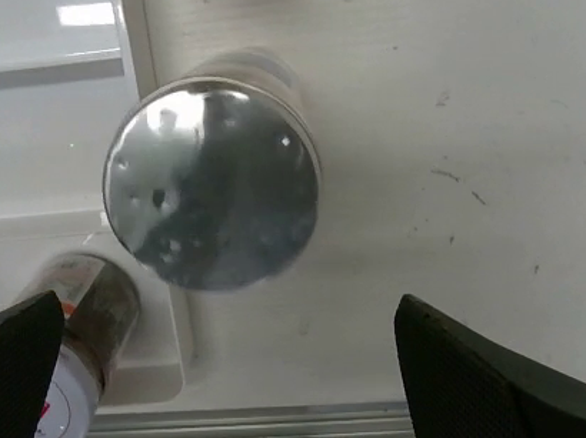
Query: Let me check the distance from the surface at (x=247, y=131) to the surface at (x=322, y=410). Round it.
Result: ~0.26 m
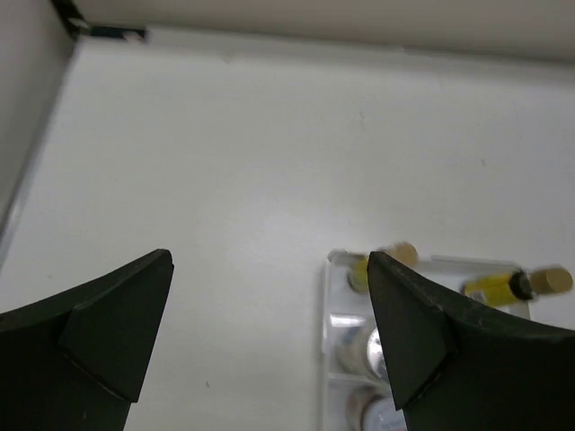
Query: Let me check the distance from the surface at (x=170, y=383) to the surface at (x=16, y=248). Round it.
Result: ~0.29 m
